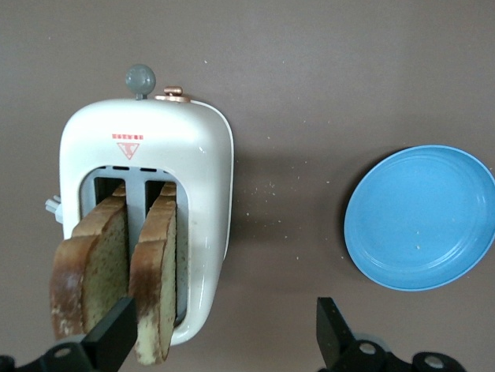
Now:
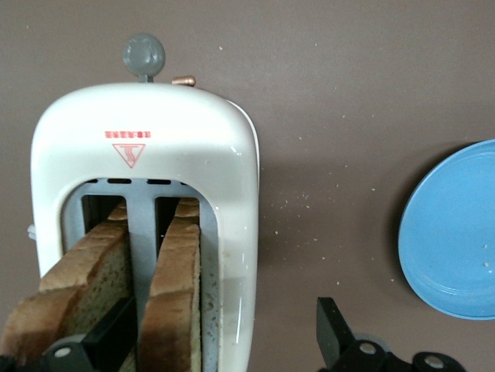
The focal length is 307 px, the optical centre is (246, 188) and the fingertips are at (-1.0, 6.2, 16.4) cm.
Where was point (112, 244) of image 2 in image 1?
[116, 211]
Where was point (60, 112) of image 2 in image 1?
[81, 119]
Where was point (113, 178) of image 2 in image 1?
[116, 166]
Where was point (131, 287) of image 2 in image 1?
[127, 243]
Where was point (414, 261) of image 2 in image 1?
[359, 242]
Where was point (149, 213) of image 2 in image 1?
[141, 192]
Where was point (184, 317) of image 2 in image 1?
[158, 253]
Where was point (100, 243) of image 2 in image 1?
[108, 210]
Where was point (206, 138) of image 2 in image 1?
[181, 141]
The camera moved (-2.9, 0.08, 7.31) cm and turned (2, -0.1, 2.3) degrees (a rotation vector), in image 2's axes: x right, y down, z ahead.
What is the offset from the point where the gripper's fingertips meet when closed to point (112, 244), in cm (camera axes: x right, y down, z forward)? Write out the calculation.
In image 1: (116, 211)
Lens distortion: small
Corrected for the turn = (116, 211) rotated by (-2, 0.1, -2.3) degrees = (117, 227)
Shift in y = 227 − 244 = -17 px
Pixels from centre = 227 − 188 = 39 px
Depth = (focal length × move down − pixels from centre × move ahead) / shift = (307 × 0.08 − 39 × 7.31) / (-17) = (24.56 − 285.09) / (-17) = -260.53 / (-17) = 15.3 cm
Right of the camera = (x − centre x) × depth / focal length = (112 − 246) × 15.3 / 307 = -6.7 cm
Down from the camera = (y − centre y) × depth / focal length = (244 − 188) × 15.3 / 307 = 2.8 cm
From the fingertips = (right, down, depth) − fingertips = (-6.7, 2.8, 15.3) − (-1.0, 6.2, 16.4) = (-5.7, -3.4, -1.1) cm
Between the fingers? no
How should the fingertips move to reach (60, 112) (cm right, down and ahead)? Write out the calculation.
In image 1: (81, 119)
Lens distortion: small
Corrected for the turn = (81, 119) rotated by (-2, 0.1, -2.3) degrees = (80, 137)
Shift in y = 137 − 112 = 25 px
Pixels from centre = 137 − 188 = -51 px
Depth = (focal length × move down − pixels from centre × move ahead) / shift = (307 × 0.08 − (-51) × 7.31) / 25 = (24.56 − (-372.81)) / 25 = 397.37 / 25 = 15.9 cm
Right of the camera ≈ -9.8 cm
Down from the camera ≈ -4.0 cm
From the fingertips = (right, down, depth) − fingertips = (-9.8, -4.0, 15.9) − (-1.0, 6.2, 16.4) = (-8.8, -10.2, -0.5) cm
Between the fingers? no
